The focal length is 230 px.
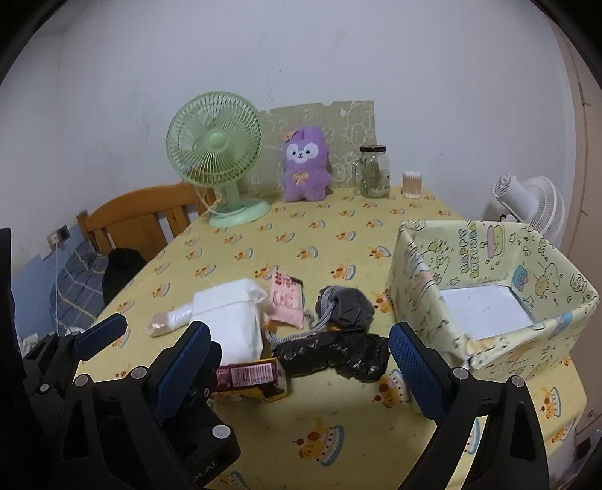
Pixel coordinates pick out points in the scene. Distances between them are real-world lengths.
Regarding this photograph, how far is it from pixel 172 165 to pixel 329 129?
1.488ft

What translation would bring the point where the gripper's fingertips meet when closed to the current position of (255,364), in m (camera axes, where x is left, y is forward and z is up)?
(0.033, 0.026, -0.040)

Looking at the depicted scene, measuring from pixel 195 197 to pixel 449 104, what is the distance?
91.7 cm

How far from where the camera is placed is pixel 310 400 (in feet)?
0.57

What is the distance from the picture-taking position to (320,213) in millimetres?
538

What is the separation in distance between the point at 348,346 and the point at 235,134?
45.0 centimetres

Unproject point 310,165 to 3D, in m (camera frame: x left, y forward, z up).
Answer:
(-0.031, 0.586, 0.252)

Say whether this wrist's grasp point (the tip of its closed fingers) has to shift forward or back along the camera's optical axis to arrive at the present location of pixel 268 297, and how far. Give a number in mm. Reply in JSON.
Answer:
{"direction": "forward", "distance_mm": 89}

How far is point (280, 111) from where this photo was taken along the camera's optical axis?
0.60 m

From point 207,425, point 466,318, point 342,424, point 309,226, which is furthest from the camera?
point 309,226

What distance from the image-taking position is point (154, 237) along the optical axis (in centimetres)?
86.8

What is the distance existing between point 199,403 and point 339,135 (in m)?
0.71

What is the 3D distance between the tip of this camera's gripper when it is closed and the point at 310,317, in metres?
0.13

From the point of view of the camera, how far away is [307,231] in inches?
18.13

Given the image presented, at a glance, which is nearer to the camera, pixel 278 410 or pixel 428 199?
pixel 278 410

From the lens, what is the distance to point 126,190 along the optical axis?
2.564 feet

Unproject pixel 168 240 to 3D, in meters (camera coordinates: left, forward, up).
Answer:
(0.563, 0.887, 0.082)

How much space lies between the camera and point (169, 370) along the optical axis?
6.9 cm

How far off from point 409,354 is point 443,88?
31.53 inches

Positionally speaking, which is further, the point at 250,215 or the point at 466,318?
the point at 250,215

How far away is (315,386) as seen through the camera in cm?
18.6

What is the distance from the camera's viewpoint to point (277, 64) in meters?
0.51

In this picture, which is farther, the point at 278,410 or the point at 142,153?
the point at 142,153

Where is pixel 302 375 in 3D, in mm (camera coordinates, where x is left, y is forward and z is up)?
(-3, 198, -107)

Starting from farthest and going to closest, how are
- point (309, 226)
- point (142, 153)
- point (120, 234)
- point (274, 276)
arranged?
point (120, 234) > point (142, 153) > point (309, 226) > point (274, 276)

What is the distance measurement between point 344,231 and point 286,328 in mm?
249

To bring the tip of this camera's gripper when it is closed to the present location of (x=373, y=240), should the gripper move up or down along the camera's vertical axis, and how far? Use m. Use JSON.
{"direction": "up", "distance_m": 0.071}
